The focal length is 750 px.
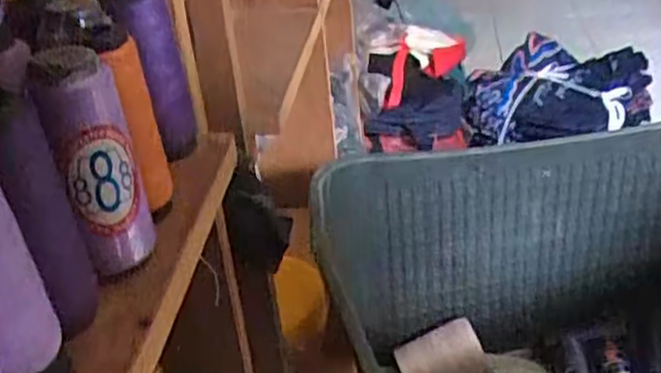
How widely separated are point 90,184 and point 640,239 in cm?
84.6

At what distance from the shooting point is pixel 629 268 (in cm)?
104.1

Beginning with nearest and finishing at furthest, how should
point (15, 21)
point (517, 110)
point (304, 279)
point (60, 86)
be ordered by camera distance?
1. point (60, 86)
2. point (15, 21)
3. point (304, 279)
4. point (517, 110)

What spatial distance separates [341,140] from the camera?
3.588 ft

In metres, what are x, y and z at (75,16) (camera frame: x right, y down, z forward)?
(-0.143, -0.095, 0.412)

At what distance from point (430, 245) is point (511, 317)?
191 millimetres

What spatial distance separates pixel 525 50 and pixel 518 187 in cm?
119.6

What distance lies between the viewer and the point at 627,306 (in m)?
1.072

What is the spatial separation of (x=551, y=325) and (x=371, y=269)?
293 millimetres

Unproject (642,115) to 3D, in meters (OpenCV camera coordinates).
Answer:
(0.838, -0.190, 2.040)

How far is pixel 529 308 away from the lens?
107.1cm

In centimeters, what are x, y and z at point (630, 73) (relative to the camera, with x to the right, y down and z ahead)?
(74.1, -27.9, 187.6)

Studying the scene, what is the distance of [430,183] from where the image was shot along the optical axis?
2.967 ft

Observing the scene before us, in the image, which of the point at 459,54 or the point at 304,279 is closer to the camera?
the point at 304,279

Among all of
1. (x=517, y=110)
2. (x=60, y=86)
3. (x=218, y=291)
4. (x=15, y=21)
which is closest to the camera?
(x=60, y=86)

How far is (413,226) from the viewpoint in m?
0.952

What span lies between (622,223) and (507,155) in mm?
220

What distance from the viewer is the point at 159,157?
16.72 inches

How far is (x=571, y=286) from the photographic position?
1.053 meters

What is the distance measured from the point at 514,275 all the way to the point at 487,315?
7.4 centimetres

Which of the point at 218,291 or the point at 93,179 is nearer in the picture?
the point at 93,179

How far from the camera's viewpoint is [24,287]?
0.298 metres

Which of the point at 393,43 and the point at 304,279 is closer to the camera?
the point at 304,279
